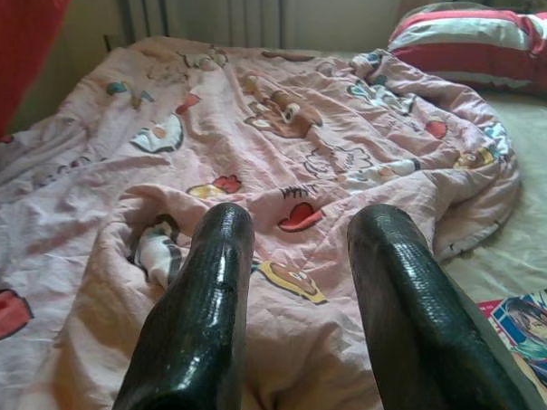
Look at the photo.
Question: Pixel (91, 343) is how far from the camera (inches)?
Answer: 11.0 in or so.

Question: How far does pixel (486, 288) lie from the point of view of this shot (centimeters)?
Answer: 42.8 cm or so.

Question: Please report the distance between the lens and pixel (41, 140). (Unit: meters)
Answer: The camera is 0.626 m from pixel (41, 140).

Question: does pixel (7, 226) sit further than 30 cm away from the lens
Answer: Yes.

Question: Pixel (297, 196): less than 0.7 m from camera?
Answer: Yes.

